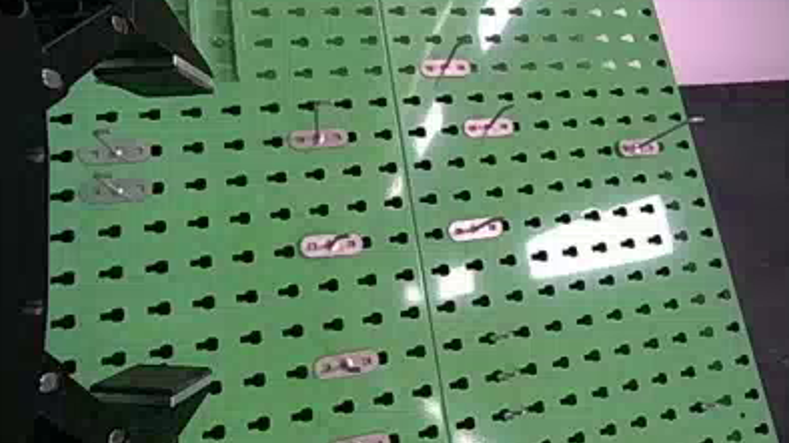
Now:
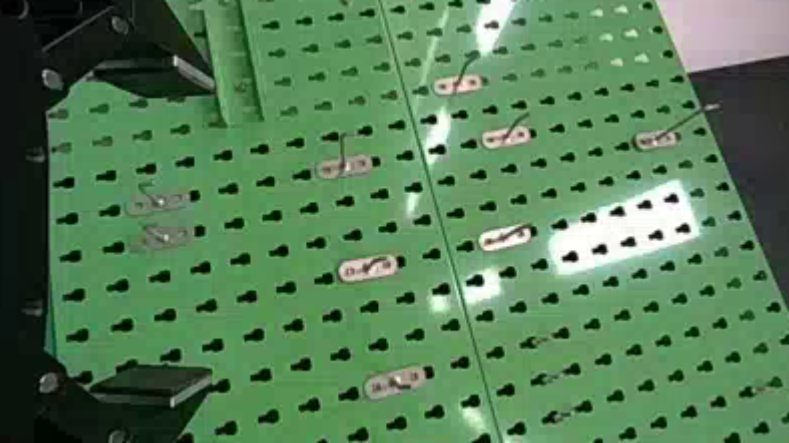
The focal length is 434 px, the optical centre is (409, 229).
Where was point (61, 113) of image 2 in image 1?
hidden
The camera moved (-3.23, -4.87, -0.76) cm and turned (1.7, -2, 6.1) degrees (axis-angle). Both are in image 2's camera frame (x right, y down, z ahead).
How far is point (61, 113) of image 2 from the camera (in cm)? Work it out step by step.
In image 1: hidden, so can't triangulate
Depth by eye ≈ 55.2 cm
